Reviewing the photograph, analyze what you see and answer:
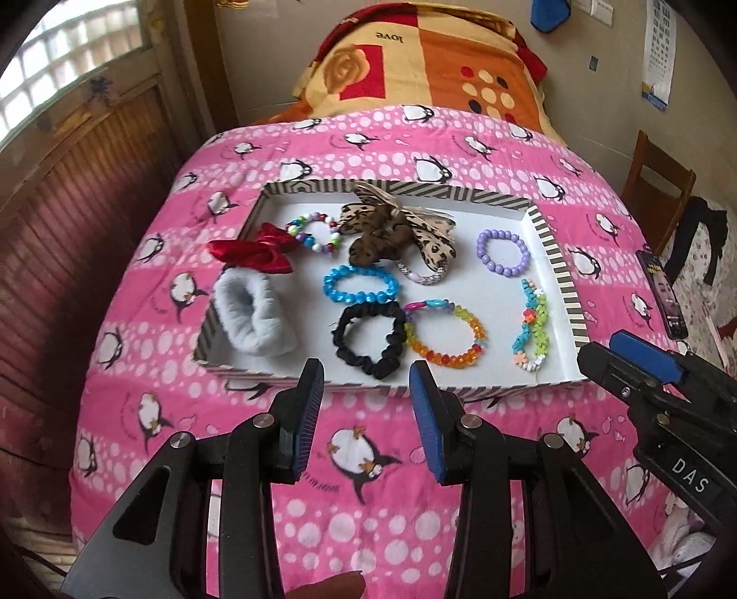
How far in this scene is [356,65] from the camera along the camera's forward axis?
411 mm

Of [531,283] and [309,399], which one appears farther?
[531,283]

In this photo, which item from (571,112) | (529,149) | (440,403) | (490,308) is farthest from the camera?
(571,112)

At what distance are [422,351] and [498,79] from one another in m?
0.580

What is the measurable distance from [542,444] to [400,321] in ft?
0.558

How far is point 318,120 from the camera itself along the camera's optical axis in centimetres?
42.4

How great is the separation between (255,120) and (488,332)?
0.827m

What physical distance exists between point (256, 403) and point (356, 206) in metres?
0.232

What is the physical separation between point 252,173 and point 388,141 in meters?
0.212

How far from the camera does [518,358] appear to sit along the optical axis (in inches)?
8.69

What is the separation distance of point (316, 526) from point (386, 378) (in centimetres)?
13.1

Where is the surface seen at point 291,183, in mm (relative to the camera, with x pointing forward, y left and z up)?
(309, 87, 140)

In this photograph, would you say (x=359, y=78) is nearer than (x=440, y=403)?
No

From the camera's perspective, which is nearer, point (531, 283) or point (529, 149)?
point (531, 283)

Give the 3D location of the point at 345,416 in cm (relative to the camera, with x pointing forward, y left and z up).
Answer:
(20.5, 1.4, -8.8)

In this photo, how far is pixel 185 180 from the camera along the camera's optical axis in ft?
1.187

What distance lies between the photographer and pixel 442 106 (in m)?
0.411

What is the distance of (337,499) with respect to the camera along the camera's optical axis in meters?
0.170

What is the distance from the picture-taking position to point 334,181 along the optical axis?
306mm

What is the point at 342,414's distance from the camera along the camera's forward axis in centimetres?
20.6

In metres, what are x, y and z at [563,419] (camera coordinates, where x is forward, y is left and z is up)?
(0.193, -0.178, -0.105)

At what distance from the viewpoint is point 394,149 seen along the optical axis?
1.232ft

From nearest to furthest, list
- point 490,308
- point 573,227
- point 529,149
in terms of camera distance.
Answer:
1. point 490,308
2. point 573,227
3. point 529,149
